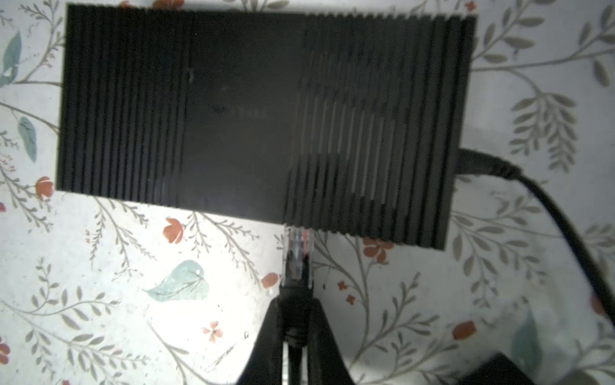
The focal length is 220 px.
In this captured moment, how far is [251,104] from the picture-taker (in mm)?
78

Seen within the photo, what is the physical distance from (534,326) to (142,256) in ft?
0.577

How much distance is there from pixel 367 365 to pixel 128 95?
0.149 metres

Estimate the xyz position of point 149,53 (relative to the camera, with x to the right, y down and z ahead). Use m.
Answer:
(-0.055, -0.047, 0.081)

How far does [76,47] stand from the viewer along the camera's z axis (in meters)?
0.091

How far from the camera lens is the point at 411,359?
3.67 inches

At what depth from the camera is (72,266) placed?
114 millimetres

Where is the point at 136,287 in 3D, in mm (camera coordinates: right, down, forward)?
(-81, 47, 109)

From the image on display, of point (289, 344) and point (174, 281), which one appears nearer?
point (289, 344)

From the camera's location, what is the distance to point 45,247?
116 millimetres

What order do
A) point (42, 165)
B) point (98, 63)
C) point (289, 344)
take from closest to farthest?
point (289, 344)
point (98, 63)
point (42, 165)

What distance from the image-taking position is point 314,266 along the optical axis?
0.097 m

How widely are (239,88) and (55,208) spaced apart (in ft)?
0.399

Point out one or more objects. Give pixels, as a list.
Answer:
- plug (297,248)
- power cable (492,168)

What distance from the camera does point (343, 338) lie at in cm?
9.7

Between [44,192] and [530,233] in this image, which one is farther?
[44,192]

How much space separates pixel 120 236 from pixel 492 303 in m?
0.173

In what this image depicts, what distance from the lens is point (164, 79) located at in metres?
0.080
